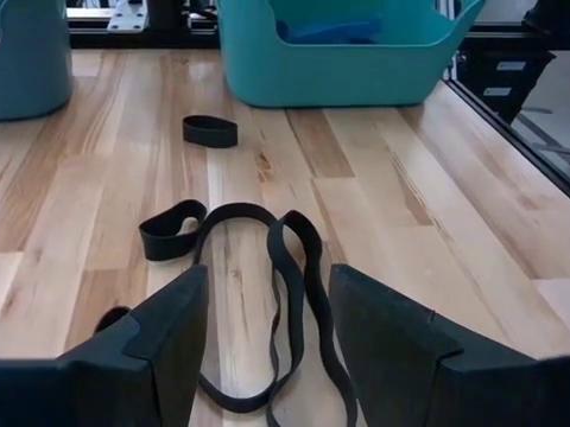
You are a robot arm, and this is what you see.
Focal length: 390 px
[request] With sorted(objs, key=lambda o: o.x), would the light blue basket at (5, 83) appear after or before a detection at the image's centre column?
[reply] Before
[request] Would turning the camera left reduce the error in centring the light blue basket at (5, 83)?
[reply] Yes
